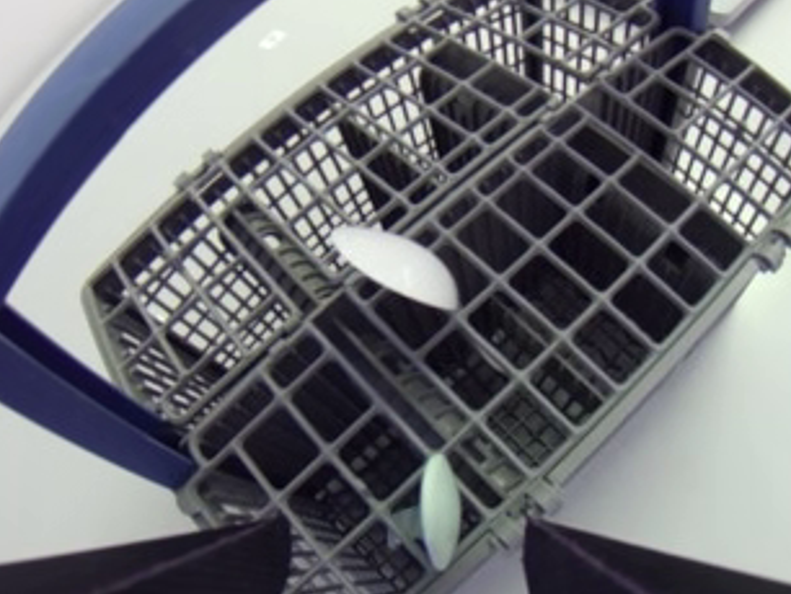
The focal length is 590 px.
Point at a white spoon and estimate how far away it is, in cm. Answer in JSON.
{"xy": [391, 259], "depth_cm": 11.5}
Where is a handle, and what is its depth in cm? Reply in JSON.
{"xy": [189, 1], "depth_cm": 6.0}
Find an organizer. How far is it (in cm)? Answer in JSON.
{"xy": [551, 138], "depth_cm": 15.6}
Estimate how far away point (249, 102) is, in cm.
34.6
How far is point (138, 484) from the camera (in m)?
0.276
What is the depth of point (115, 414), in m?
0.110
